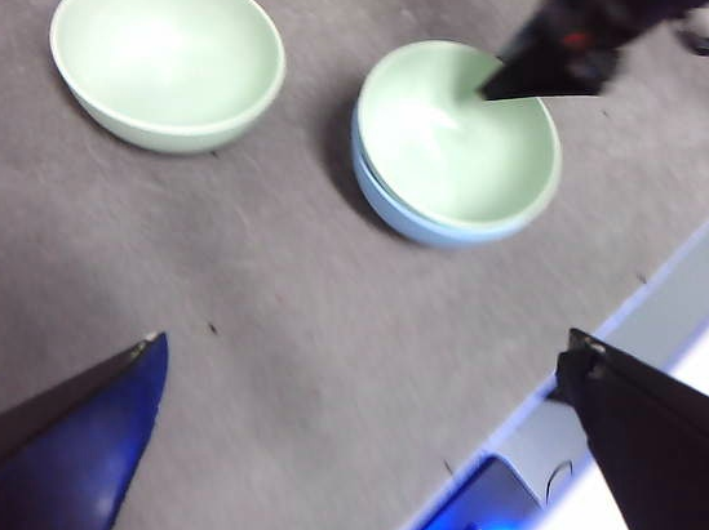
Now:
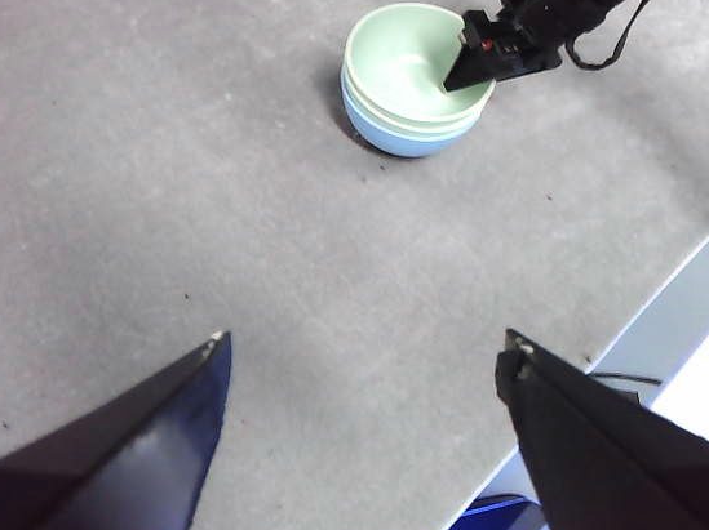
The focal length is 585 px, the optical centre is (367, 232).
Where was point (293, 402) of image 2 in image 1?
[332, 284]
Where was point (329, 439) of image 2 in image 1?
[371, 326]
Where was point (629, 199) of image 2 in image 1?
[683, 128]
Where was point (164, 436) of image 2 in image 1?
on the gripper
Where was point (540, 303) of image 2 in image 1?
[594, 217]
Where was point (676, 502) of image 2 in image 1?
on the gripper
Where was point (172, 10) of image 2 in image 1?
out of view
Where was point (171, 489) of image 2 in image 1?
on the gripper
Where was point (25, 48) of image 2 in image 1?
out of view
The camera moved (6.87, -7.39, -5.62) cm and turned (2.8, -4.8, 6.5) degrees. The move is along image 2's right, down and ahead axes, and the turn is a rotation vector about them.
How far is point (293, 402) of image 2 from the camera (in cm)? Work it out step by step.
Match in image 1: (332, 284)
Lens distortion: small
With the camera's turn undone = (332, 284) rotated by (-2.8, 4.8, -6.5) degrees = (389, 314)
Parallax in x = 389 − 293 = 96 px
Pixels from centre = 389 − 367 = 22 px
Depth = (focal length × move right − pixels from centre × move ahead) ÷ parallax = (585 × 6.87 − 22 × (-5.62)) ÷ 96 = (4018.95 − (-123.64)) ÷ 96 = 4142.59 ÷ 96 = 43.2 cm
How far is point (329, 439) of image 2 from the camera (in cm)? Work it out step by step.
Match in image 1: (371, 326)
Lens distortion: small
With the camera's turn undone = (371, 326) rotated by (-2.8, 4.8, -6.5) degrees = (433, 352)
Parallax in x = 433 − 329 = 104 px
Pixels from centre = 433 − 367 = 66 px
Depth = (focal length × move right − pixels from centre × move ahead) ÷ parallax = (585 × 6.87 − 66 × (-5.62)) ÷ 104 = (4018.95 − (-370.92)) ÷ 104 = 4389.87 ÷ 104 = 42.2 cm
